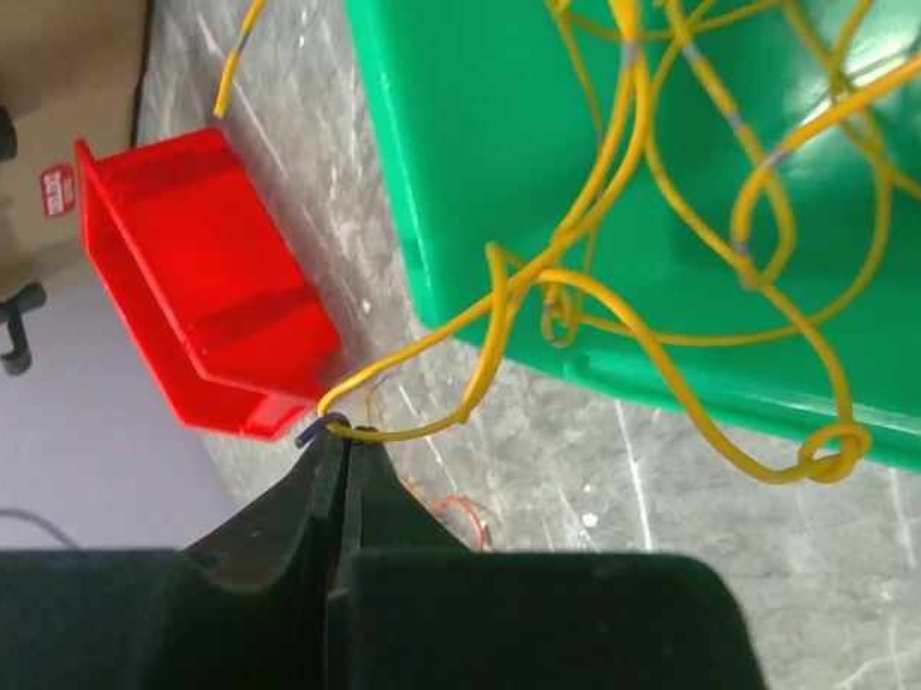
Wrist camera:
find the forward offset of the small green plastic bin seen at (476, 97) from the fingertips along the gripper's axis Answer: 1.4 inches
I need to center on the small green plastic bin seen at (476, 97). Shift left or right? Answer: Right
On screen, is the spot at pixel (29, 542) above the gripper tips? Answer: No
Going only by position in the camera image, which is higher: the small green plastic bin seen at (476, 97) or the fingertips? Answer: The small green plastic bin seen at (476, 97)
